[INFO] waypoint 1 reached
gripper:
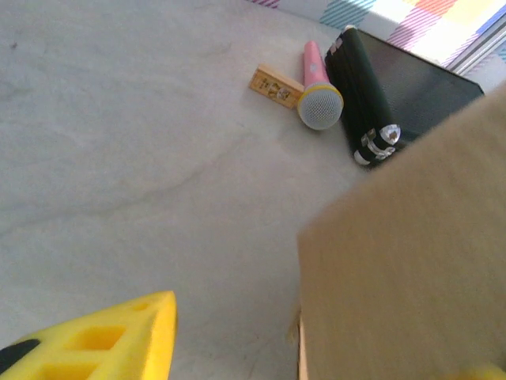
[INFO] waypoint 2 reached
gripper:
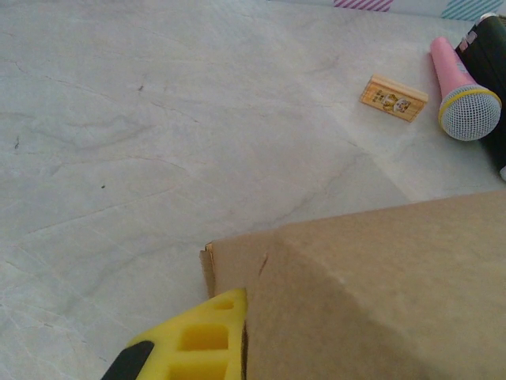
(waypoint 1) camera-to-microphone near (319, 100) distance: 352 mm
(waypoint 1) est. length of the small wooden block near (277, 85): 60 mm
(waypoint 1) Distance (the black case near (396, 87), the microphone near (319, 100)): 114 mm
